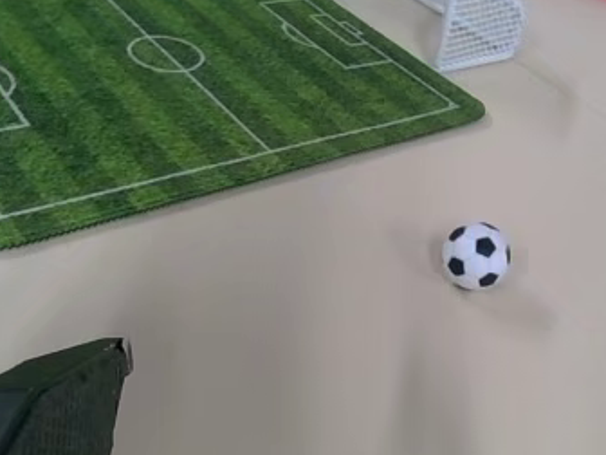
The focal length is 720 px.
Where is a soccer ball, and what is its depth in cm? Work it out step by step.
Position in the image: (475, 255)
Endpoints: (442, 256), (511, 256)
Apparent size = 511 − 442 = 69 px
Actual size ≈ 2.3 cm
Distance = focal length × actual size ÷ apparent size = 720 × 2.3 ÷ 69 = 24.0 cm
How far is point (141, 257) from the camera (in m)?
0.23
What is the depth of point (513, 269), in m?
0.25
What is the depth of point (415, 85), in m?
0.34
